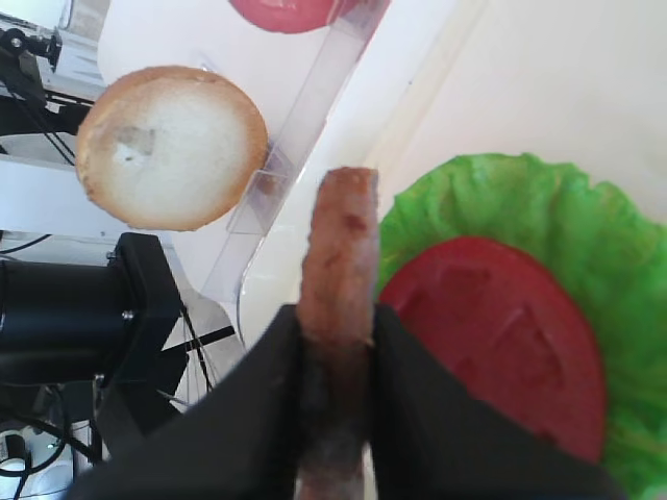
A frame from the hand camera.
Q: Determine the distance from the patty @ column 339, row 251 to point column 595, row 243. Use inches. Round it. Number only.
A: 3
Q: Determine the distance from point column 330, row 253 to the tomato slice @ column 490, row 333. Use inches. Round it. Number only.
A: 3
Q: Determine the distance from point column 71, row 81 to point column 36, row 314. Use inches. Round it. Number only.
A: 36
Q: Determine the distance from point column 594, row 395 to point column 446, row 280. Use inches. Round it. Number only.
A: 2
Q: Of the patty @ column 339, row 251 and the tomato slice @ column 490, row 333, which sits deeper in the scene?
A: tomato slice
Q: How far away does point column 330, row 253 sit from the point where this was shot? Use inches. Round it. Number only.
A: 4
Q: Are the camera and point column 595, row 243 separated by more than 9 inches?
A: No.
